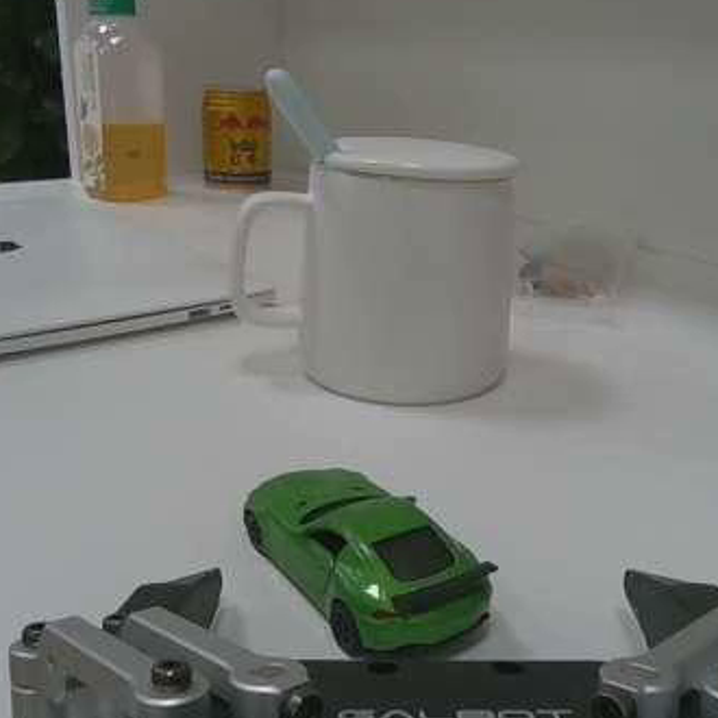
How far off is the tiny green toy car from whoever took this picture? -> 8 inches, roughly.
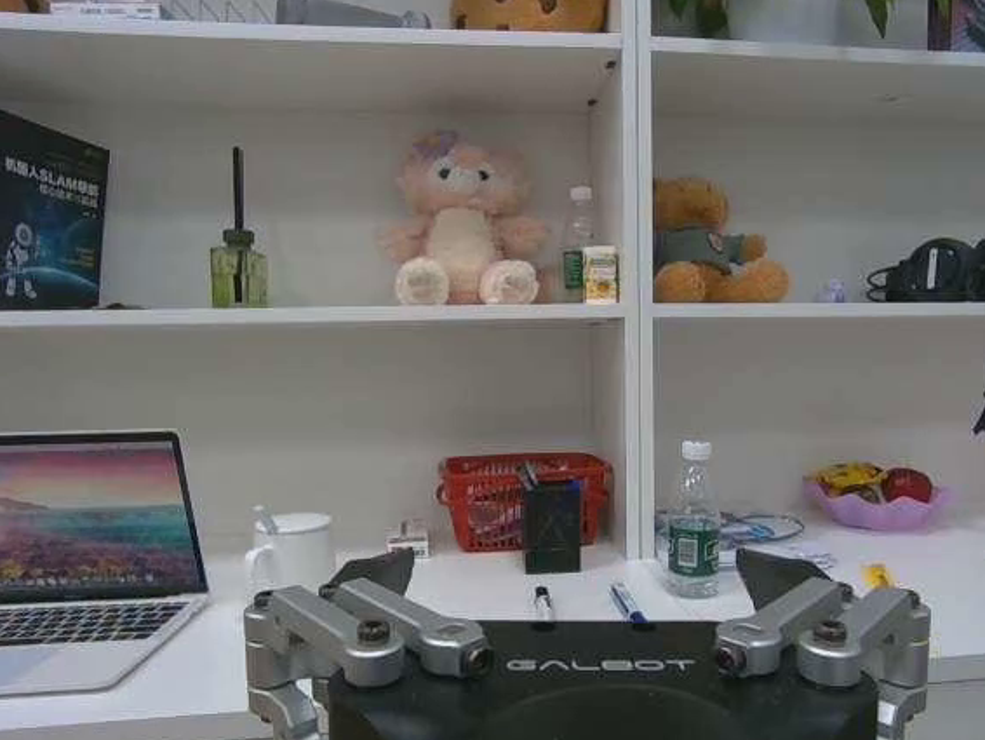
How far off is the pink plush toy from whoever took this picture? -> 38 inches, roughly.
